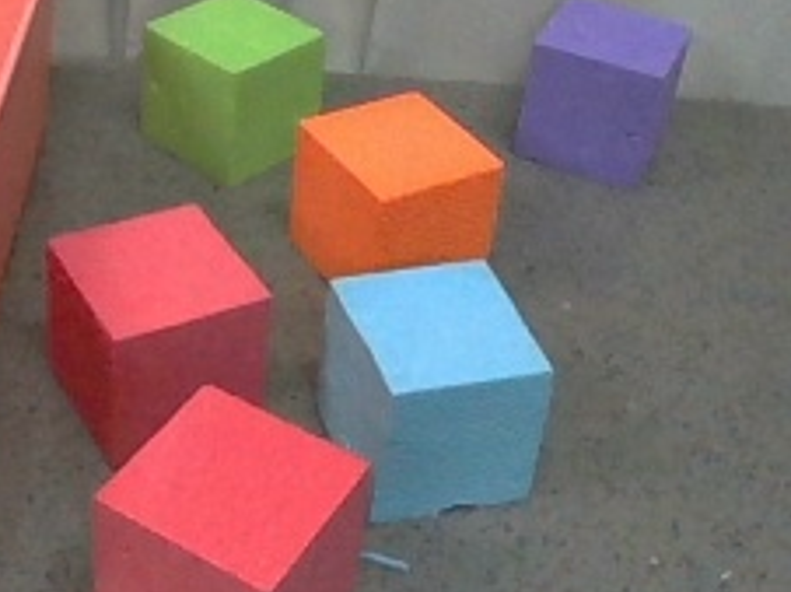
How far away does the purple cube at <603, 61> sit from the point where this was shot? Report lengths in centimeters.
Depth: 63 cm.
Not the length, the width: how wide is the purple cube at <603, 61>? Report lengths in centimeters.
About 6 cm.
